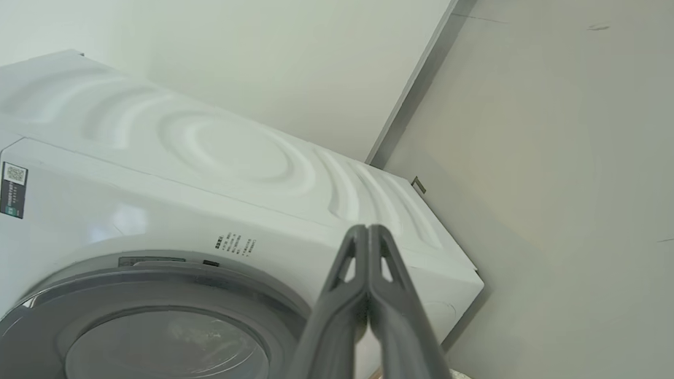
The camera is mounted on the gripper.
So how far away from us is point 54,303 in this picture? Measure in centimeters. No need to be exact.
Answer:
44 cm
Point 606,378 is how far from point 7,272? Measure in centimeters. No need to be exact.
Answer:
77 cm
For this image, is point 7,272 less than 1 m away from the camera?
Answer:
Yep
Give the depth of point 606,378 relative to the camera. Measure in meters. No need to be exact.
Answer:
0.40 m
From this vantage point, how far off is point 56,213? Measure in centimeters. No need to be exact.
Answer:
44 cm
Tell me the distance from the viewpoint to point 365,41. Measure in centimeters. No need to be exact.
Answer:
100 cm
